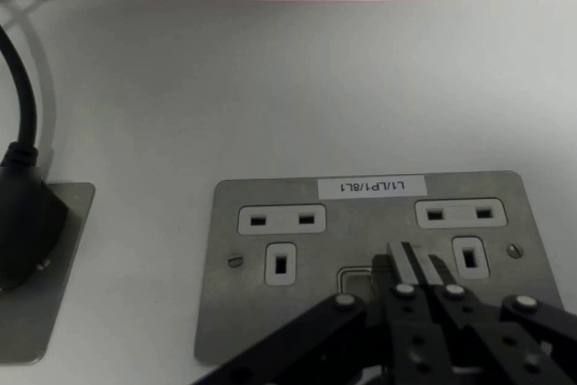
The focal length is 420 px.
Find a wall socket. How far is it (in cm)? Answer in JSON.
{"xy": [360, 228], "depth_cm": 18.9}
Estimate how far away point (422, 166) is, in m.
0.207
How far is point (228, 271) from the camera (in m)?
0.180
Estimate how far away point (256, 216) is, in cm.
19.4
